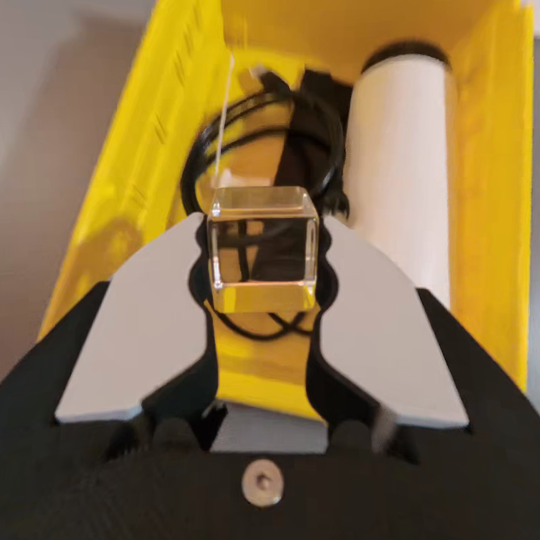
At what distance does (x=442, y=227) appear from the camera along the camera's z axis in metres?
0.193

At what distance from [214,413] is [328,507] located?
0.697ft

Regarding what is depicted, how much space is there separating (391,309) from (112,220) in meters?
0.153

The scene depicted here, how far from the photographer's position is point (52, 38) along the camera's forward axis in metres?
0.290

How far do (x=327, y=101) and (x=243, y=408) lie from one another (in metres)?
0.247

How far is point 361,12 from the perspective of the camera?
9.78 inches

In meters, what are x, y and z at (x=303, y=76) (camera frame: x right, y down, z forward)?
(0.029, -0.167, 0.289)

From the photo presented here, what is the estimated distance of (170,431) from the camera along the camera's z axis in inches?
2.44

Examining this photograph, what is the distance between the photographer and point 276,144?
283mm

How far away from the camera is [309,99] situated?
0.804ft

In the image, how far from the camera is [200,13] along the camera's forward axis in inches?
9.14

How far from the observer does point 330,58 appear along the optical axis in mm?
291

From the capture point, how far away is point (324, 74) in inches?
11.34

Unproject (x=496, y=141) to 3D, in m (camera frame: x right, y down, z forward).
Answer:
(0.133, -0.076, 0.202)

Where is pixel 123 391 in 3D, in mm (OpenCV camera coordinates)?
(-28, 23, 68)
